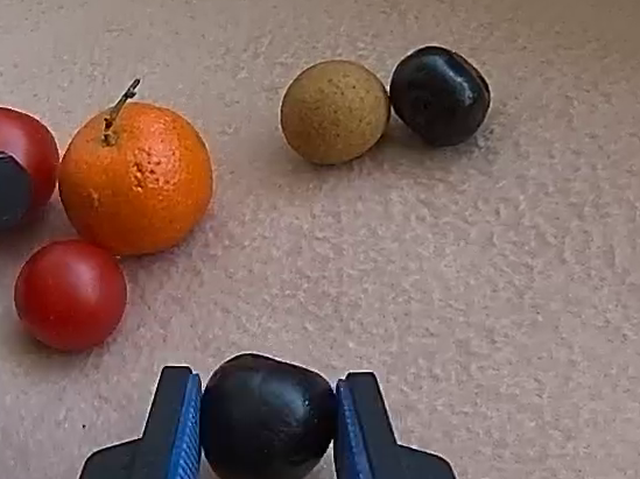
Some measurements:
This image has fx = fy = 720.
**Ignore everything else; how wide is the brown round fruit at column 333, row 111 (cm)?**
2.6 cm.

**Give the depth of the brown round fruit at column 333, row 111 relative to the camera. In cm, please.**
16.7 cm.

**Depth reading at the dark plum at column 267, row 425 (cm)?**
11.5 cm.

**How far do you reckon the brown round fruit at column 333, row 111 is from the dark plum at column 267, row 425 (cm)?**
8.1 cm.

